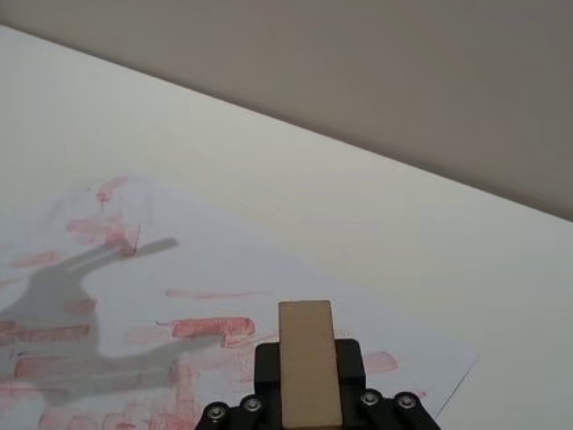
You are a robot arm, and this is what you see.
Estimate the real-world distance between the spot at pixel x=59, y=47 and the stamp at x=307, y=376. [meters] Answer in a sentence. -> The spot at pixel x=59, y=47 and the stamp at x=307, y=376 sit about 0.650 metres from each other.
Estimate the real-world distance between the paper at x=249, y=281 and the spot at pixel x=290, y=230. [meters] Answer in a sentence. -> The paper at x=249, y=281 and the spot at pixel x=290, y=230 sit about 0.056 metres from each other.
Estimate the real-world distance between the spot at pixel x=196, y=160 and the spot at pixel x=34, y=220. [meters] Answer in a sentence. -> The spot at pixel x=196, y=160 and the spot at pixel x=34, y=220 sit about 0.128 metres from each other.
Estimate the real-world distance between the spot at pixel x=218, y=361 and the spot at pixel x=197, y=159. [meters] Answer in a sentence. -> The spot at pixel x=218, y=361 and the spot at pixel x=197, y=159 sit about 0.208 metres from each other.
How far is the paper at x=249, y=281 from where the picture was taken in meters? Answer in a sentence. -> The paper at x=249, y=281 is at a depth of 0.301 metres.
